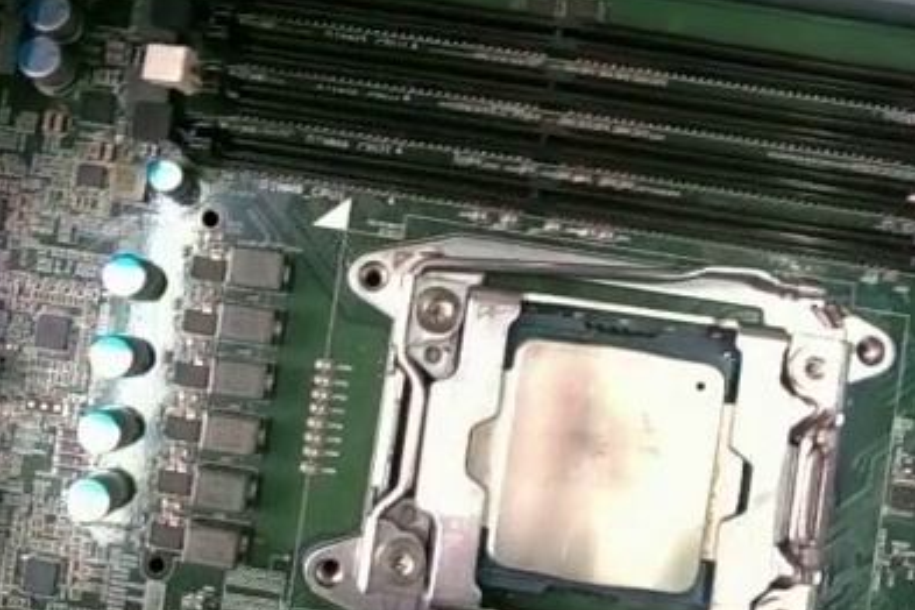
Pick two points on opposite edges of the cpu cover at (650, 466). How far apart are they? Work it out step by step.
True size ~ 8.3 cm
Edge pixels: (378, 429), (832, 492)
Size in pixels = sqrt((832 - 378)**2 + (492 - 429)**2) = 458 px
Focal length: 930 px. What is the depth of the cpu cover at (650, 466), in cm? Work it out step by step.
Depth = focal length * true size / size in pixels = 930 * 8.3 / 458 = 16.9 cm
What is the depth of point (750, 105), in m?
0.172
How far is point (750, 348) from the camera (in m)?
0.166
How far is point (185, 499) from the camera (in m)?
0.173
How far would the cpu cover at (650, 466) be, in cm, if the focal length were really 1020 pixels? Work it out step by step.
Depth = focal length * true size / size in pixels = 1020 * 8.3 / 458 = 18.5 cm
